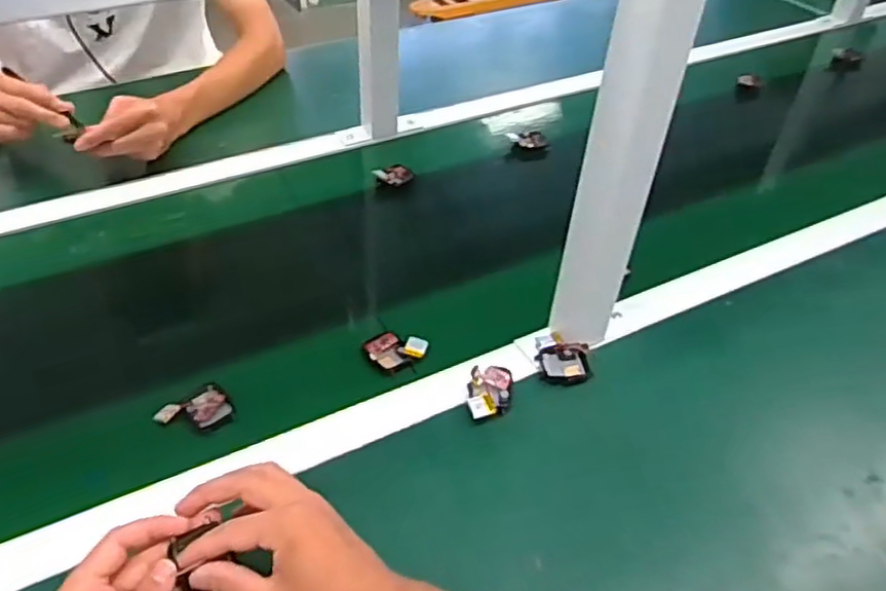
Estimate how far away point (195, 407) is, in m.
0.586
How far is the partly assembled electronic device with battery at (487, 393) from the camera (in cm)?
60.3
